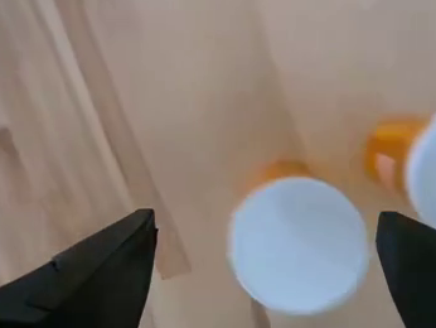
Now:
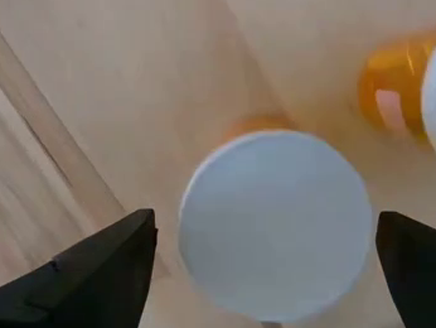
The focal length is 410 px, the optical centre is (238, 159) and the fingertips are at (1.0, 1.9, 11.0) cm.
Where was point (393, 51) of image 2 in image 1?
[394, 127]
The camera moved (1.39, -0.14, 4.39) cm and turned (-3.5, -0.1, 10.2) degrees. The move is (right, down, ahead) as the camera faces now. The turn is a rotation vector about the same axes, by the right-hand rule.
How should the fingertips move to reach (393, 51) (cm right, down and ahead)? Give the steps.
Match in image 1: (394, 127)
Lens distortion: small
Corrected for the turn = (394, 127) rotated by (3.5, 0.1, -10.2) degrees = (386, 74)
Disparity in y = 74 - 51 = 23 px
Pixels from centre = 74 - 159 = -85 px
Depth = (focal length × move down - pixels from centre × move ahead) / disparity = (410 × (-0.14) - (-85) × 4.39) / 23 = (-57.4 - (-373.15)) / 23 = 315.75 / 23 = 13.7 cm
Right of the camera = (x - centre x) × depth / focal length = (393 - 238) × 13.7 / 410 = 5.2 cm
Down from the camera = (y - centre y) × depth / focal length = (51 - 159) × 13.7 / 410 = -3.6 cm
From the fingertips = (right, down, depth) - fingertips = (5.2, -3.6, 13.7) - (1.0, 1.9, 11.0) = (4.2, -5.5, 2.7) cm
Between the fingers? no
